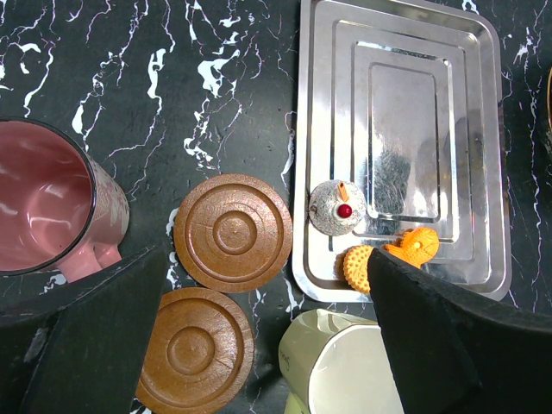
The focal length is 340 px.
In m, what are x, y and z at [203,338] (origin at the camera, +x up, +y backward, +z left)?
(-0.113, -0.296, 0.058)

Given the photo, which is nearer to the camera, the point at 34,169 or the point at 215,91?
the point at 34,169

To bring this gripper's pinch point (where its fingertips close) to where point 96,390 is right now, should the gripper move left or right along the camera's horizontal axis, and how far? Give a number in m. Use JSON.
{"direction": "left", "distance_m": 0.044}

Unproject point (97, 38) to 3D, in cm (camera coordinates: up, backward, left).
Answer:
(16.1, -31.4, 16.1)

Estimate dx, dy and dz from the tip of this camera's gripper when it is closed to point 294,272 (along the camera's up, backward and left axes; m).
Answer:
(-0.040, -0.170, -0.025)

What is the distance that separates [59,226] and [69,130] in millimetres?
86

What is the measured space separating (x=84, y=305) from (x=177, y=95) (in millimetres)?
280

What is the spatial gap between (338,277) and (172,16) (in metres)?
0.307

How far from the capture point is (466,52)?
41.2cm

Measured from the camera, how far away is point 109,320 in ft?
0.312

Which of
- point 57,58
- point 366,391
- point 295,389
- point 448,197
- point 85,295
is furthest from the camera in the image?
point 448,197

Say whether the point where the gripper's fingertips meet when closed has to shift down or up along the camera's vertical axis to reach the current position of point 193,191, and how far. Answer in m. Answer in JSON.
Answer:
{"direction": "up", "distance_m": 0.036}

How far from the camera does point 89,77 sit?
1.009ft

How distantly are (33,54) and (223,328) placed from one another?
298 millimetres

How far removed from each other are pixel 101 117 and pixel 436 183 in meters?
0.353

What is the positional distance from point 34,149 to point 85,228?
80mm

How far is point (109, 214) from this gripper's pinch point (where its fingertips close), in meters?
0.125

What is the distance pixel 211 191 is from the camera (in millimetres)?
310

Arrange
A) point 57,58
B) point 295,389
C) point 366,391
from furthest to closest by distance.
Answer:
point 57,58 → point 295,389 → point 366,391

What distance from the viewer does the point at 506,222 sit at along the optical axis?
1.256 feet

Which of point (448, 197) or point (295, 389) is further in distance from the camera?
point (448, 197)

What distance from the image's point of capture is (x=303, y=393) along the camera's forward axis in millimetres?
213

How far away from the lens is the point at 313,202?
329 millimetres

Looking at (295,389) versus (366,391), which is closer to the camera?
(366,391)

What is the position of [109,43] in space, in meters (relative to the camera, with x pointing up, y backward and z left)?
(0.157, -0.315, 0.151)

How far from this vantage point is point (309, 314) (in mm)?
292

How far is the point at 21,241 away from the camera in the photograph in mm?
258
